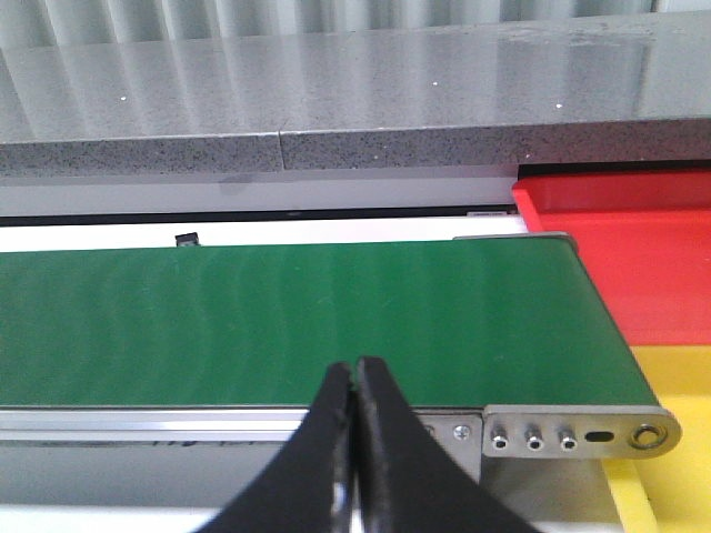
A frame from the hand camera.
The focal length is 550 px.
- How far must I translate sideways so my jaws align with the yellow plastic tray at (674, 480)?
(A) right 15.7 cm
(B) left 15.7 cm
- A
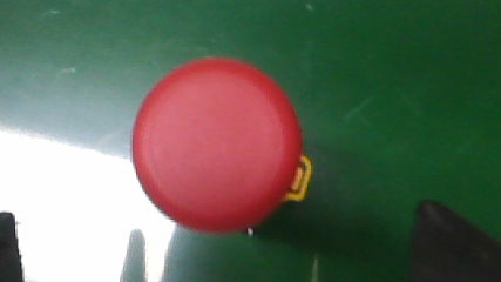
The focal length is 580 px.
- How far must I translate sideways so my jaws align with the red button at (217, 135)?
- left 0.2 cm
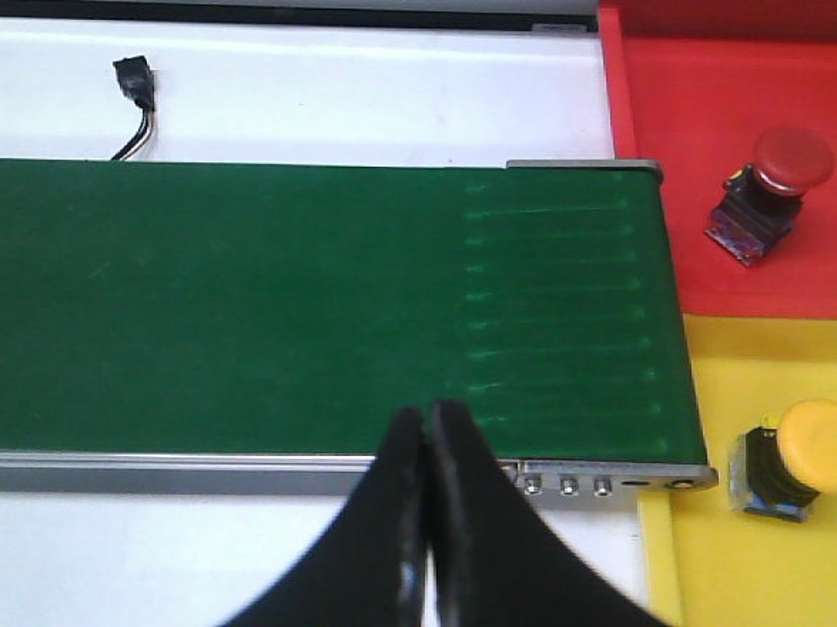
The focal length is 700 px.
- How far must I translate sideways so my jaws align with the yellow tray at (725, 566)?
(A) left 13.4 cm
(B) right 13.4 cm
- B
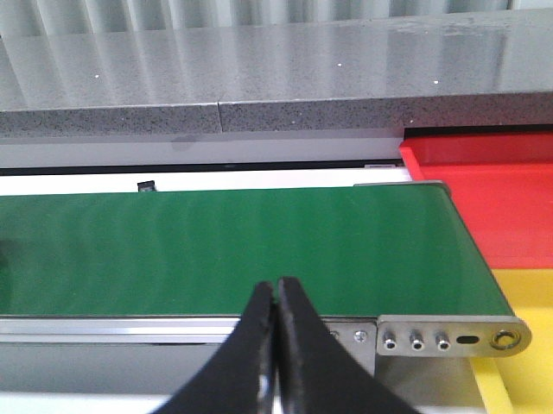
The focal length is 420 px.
- How far must I translate sideways so my jaws align with the yellow plastic tray at (515, 384)?
(A) left 14.7 cm
(B) right 14.7 cm
- B
